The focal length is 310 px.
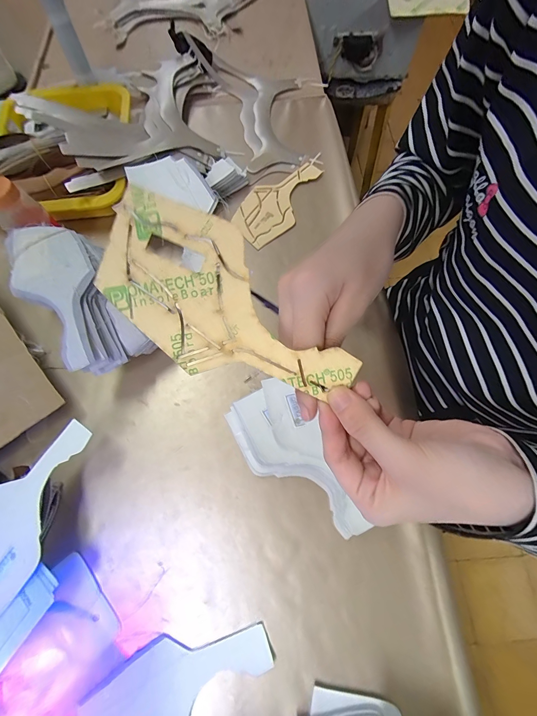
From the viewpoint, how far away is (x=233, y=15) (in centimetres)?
62.3

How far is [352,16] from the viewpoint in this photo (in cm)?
71.7

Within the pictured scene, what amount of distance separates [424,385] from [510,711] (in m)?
1.04

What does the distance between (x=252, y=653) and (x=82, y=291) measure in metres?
0.37

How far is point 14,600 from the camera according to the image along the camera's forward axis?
255 mm

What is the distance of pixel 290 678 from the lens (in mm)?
271

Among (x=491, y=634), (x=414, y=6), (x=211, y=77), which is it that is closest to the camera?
(x=211, y=77)

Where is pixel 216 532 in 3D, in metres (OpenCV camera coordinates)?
(-0.053, 0.176, 0.310)

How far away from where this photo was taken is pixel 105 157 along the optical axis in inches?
16.15

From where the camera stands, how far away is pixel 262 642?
0.28 metres

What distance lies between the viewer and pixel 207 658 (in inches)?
10.82

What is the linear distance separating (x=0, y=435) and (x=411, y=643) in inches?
17.51

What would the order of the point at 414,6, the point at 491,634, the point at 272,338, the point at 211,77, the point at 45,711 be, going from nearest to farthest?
the point at 272,338, the point at 45,711, the point at 211,77, the point at 414,6, the point at 491,634

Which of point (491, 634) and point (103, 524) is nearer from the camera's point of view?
point (103, 524)

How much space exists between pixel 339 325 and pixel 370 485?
0.10m

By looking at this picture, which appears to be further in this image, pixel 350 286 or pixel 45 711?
pixel 45 711

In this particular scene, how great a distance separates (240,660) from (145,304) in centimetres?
31.9

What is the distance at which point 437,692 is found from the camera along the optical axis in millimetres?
271

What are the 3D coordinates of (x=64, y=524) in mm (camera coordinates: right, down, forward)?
(-205, 167, 309)

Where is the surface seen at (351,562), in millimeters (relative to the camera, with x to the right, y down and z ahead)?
(82, 204, 306)

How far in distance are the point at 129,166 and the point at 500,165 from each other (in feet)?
1.38

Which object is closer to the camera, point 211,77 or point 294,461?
point 294,461

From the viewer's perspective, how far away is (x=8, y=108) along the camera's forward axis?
44.5 cm
